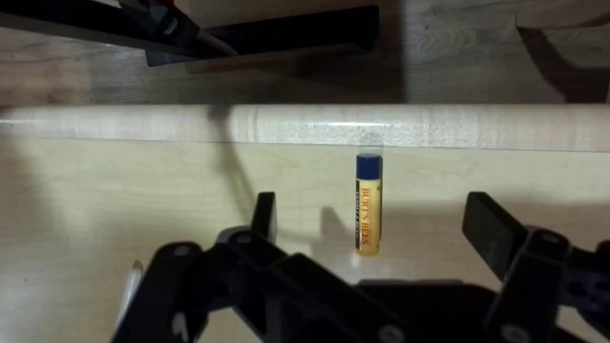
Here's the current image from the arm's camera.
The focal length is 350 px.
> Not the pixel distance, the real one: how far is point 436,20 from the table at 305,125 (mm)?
About 801 millimeters
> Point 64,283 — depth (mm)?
About 327 millimeters
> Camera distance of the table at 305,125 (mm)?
About 243 millimeters
